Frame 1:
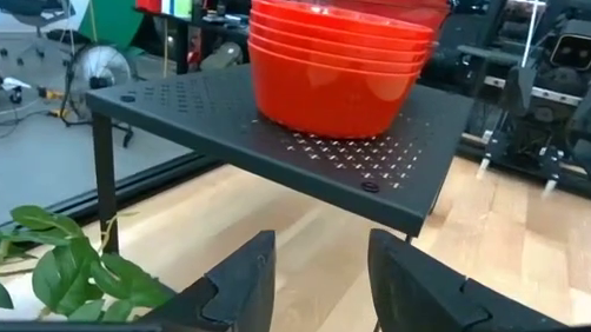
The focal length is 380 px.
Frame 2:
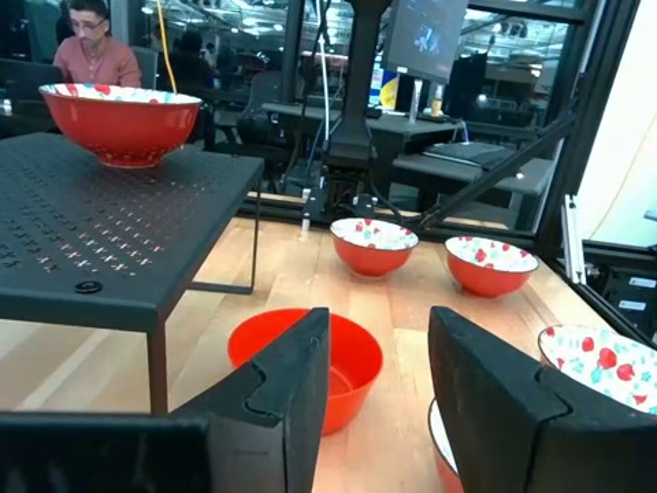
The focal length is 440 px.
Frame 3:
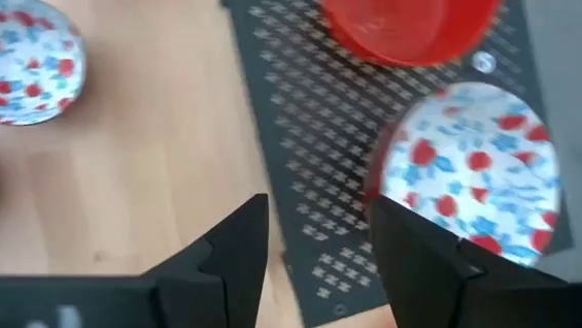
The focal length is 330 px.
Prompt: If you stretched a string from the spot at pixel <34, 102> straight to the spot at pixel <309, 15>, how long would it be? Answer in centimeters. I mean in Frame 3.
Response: About 30.1 cm apart.

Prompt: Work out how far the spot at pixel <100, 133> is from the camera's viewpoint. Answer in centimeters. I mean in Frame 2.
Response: The camera is 33.6 cm from the spot at pixel <100, 133>.

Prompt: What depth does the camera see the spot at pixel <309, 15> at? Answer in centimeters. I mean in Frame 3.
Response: About 24.3 cm.

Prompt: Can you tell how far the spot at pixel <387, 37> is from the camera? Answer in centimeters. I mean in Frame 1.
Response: That's 22.4 cm.

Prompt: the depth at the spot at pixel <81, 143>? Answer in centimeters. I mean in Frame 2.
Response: It's 34.5 cm away.

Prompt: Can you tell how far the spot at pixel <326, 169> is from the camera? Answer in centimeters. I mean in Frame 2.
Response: It's roughly 71.7 cm from the lens.

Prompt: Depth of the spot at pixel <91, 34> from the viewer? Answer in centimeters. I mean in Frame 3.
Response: The depth is 36.3 cm.

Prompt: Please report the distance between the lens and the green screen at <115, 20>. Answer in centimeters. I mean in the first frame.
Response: It's about 318.2 cm away.

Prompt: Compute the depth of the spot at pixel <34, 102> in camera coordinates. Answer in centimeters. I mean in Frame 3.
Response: Its depth is about 34.1 cm.

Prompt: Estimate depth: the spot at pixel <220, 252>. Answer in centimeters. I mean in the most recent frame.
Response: That's 6.8 cm.

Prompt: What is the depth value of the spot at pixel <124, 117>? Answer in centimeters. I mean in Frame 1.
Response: I'd estimate 24.0 cm.

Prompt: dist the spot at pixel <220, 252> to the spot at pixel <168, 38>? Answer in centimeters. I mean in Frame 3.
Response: The distance is about 36.8 cm.

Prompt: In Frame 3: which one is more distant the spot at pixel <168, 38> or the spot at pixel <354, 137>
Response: The spot at pixel <168, 38>, I'd say.

